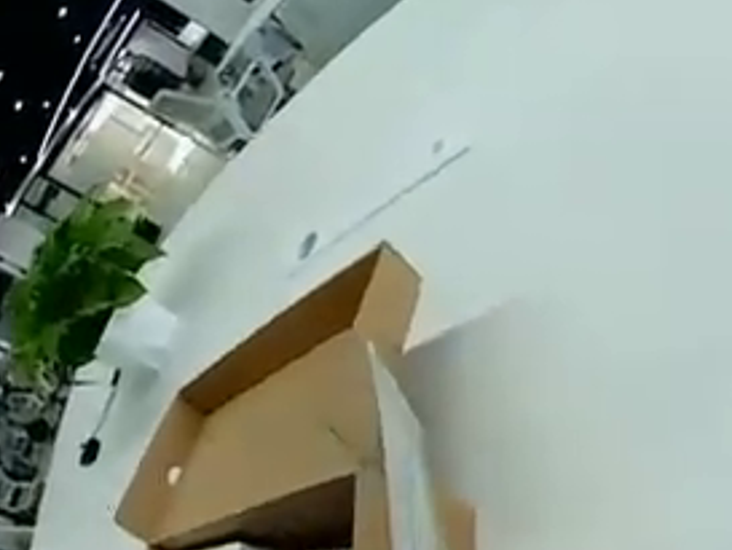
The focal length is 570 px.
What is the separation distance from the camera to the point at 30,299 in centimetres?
83.5

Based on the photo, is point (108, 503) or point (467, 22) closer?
point (467, 22)

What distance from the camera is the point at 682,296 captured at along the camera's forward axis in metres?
0.279

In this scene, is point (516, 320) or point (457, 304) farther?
point (457, 304)

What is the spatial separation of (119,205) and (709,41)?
0.887 meters

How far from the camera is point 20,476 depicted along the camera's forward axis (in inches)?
189.31

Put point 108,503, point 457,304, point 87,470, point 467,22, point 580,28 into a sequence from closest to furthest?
1. point 457,304
2. point 580,28
3. point 467,22
4. point 108,503
5. point 87,470

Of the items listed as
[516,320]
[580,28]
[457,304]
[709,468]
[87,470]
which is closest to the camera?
[709,468]

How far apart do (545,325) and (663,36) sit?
281 mm

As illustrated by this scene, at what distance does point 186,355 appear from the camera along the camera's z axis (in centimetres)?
89.4

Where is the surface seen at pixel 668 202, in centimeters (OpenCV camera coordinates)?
(18.7, -5.3, 31.9)

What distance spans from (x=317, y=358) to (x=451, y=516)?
0.178m

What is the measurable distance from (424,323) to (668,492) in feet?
0.810

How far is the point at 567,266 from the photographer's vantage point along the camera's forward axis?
0.359 meters

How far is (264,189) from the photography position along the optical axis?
995mm

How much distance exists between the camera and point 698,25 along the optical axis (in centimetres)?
37.4

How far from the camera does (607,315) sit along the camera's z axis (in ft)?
1.031

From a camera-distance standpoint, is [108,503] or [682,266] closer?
[682,266]

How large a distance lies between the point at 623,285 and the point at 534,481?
0.421 ft

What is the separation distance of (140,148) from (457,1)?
545.5cm

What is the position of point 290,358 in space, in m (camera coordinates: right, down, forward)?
(-0.063, 0.069, 0.467)

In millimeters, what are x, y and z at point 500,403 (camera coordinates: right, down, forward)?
(85, 80, 342)

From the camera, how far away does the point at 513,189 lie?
1.461ft
